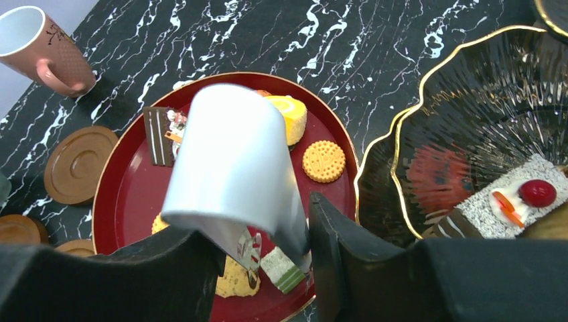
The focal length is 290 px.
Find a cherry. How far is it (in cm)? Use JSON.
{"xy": [537, 191], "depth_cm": 13.5}
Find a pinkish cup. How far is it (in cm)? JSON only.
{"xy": [40, 53], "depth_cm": 35.1}
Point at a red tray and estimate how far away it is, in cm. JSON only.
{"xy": [132, 184], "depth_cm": 36.0}
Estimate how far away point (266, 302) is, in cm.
28.3
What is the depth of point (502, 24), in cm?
37.1
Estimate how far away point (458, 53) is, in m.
0.197
